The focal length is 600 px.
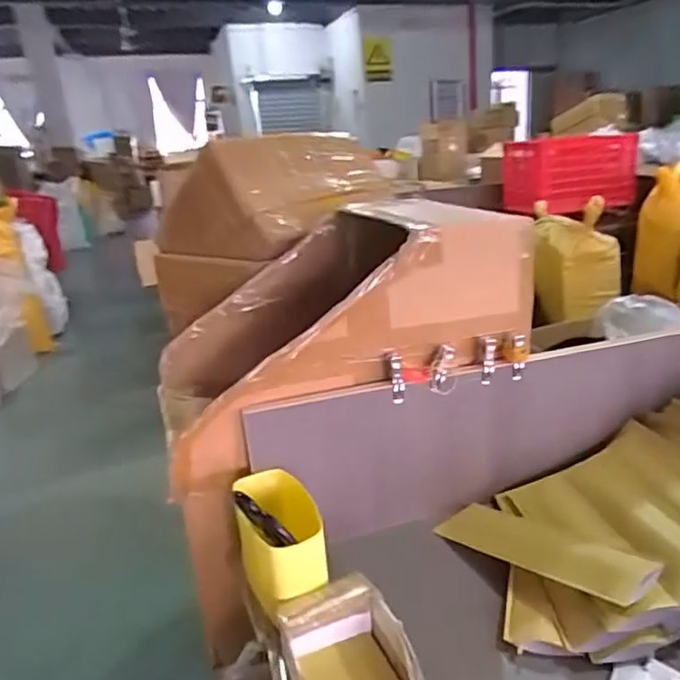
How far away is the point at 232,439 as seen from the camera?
0.708 m

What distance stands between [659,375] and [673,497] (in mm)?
221

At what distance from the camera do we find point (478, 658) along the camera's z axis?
1.840 ft

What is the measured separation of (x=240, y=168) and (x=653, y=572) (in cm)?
91.5

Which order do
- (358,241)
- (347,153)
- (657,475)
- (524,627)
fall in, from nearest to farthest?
1. (524,627)
2. (657,475)
3. (358,241)
4. (347,153)

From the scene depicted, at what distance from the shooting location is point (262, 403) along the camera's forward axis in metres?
0.700

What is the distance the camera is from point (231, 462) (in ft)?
2.370

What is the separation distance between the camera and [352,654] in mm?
572

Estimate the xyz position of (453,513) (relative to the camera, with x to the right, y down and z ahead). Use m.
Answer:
(0.155, 0.236, 0.785)

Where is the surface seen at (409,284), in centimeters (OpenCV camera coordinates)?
(8.6, -6.7, 72.8)

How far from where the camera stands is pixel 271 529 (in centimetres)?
57.3

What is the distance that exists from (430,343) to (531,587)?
0.310 metres

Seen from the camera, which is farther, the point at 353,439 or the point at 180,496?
the point at 353,439

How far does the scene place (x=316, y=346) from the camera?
2.338 ft

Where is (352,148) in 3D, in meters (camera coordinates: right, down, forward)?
(0.032, -0.431, 1.385)

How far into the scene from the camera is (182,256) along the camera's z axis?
1211mm

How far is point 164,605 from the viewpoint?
2.128 metres

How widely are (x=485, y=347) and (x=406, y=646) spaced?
0.388 metres

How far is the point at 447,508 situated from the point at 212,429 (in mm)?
331

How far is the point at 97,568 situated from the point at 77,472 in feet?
1.433

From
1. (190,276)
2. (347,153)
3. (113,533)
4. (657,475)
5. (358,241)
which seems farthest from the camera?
(113,533)

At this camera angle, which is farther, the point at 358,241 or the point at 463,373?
the point at 358,241

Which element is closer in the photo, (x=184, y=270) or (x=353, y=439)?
(x=353, y=439)
